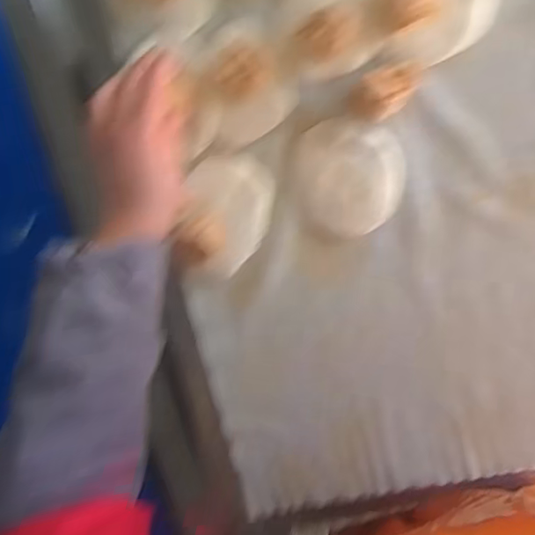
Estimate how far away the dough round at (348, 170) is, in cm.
50.1
